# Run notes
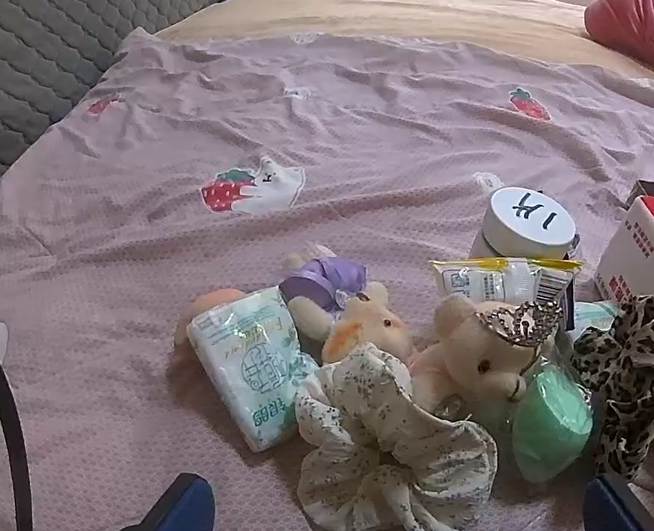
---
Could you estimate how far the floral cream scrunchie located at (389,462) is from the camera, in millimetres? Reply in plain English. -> Approximately 195 mm.
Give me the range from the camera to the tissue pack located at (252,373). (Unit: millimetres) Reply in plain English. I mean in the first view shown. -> Its depth is about 225 mm.
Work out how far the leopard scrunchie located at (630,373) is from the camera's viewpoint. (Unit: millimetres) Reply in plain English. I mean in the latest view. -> I'd say 184 mm.
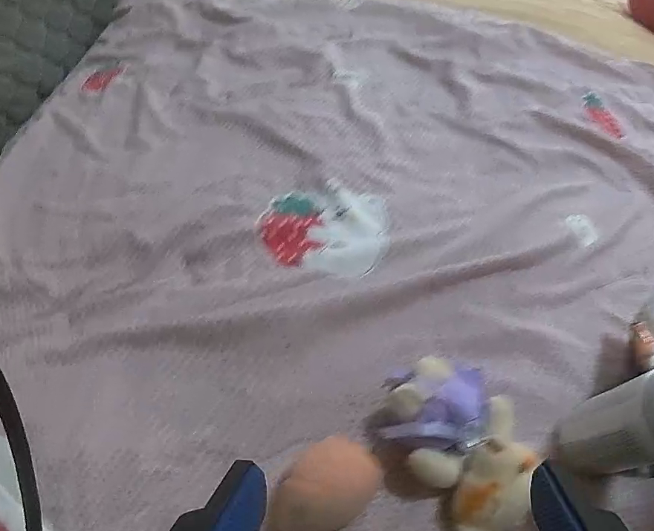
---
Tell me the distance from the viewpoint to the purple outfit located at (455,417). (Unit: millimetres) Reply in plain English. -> I'd estimate 209 mm.
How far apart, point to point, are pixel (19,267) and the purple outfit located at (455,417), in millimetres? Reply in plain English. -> About 310 mm.
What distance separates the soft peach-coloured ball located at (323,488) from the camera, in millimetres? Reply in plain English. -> Approximately 188 mm.
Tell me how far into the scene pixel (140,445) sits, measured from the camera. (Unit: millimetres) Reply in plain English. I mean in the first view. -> I'd estimate 228 mm.
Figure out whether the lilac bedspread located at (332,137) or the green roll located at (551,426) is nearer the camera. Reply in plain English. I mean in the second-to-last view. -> The green roll is closer.
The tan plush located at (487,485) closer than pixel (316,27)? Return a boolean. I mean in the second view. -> True
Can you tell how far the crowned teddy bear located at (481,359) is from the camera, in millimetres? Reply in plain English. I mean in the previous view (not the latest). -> About 173 mm from the camera.
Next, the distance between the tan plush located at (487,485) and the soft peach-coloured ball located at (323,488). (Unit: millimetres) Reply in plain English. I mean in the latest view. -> 80 mm
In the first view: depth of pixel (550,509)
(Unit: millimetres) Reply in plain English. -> About 198 mm from the camera.
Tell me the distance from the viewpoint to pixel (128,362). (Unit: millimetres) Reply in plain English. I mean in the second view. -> The depth is 248 mm.
